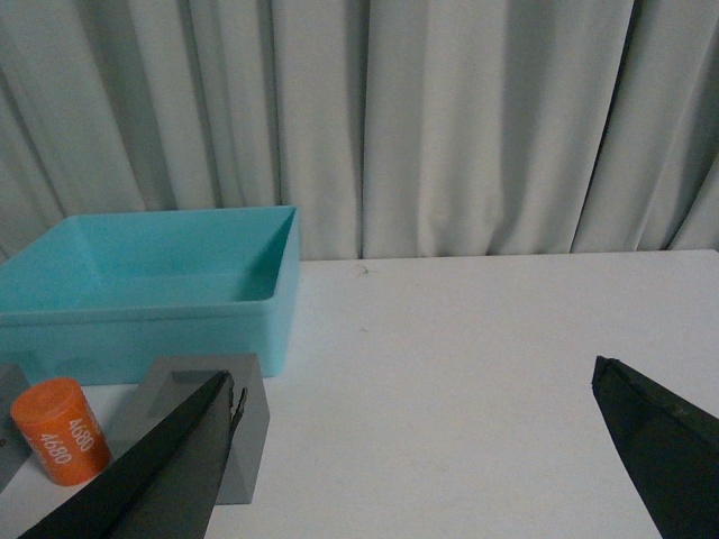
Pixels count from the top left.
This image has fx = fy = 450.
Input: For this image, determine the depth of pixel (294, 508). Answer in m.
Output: about 0.356 m
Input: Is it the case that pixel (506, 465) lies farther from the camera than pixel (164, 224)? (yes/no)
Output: no
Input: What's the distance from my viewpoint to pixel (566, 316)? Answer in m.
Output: about 0.569 m
